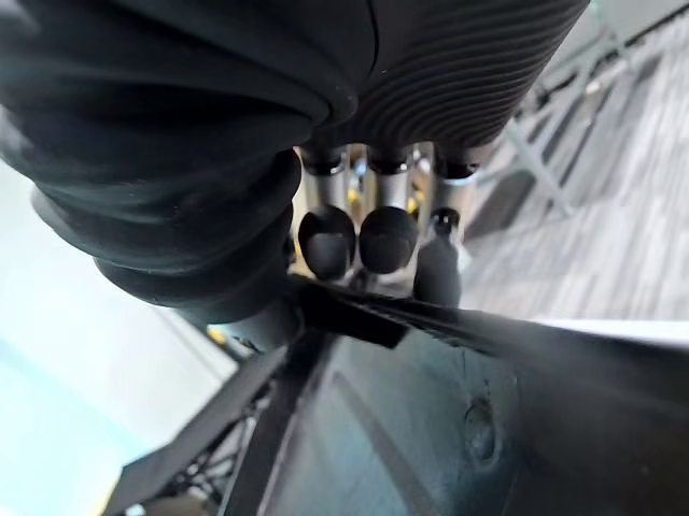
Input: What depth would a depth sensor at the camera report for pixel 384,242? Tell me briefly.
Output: Roughly 11.5 cm from the viewpoint.
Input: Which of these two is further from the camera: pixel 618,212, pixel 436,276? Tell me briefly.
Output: Farther: pixel 618,212
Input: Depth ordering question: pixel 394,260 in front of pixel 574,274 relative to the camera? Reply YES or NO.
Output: YES
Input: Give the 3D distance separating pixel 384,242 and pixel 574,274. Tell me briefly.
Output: About 108.8 cm.
